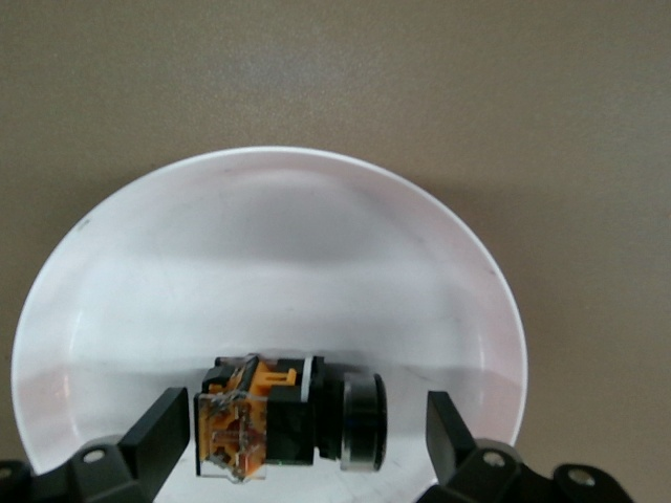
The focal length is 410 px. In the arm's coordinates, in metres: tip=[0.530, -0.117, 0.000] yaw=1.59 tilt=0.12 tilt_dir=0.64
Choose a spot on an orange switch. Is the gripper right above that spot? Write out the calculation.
Orange switch: pixel (284, 420)
Spot straight below the gripper: (311, 401)
Error right in the picture ~ -0.009 m
Error up in the picture ~ 0.008 m, ignoring height (the point only appears below the landing spot because of the viewpoint)
Picture right, in the arm's axes = (cos(yaw), sin(yaw)) = (cos(1.59), sin(1.59)) = (-0.019, 1.000)
Picture up, in the arm's axes = (-sin(yaw), cos(yaw)) = (-1.000, -0.019)
Move = error right * picture right + error up * picture up = -0.009 * (-0.019, 1.000) + 0.008 * (-1.000, -0.019) = (-0.008, -0.009) m
Target = tip + move = (0.530, -0.117) + (-0.008, -0.009) = (0.522, -0.126) m
Distance to move = sqrt((-0.008)**2 + (-0.009)**2) = 0.012 m
Lined up (within 0.02 m)? 0.012 < 0.02, so yes
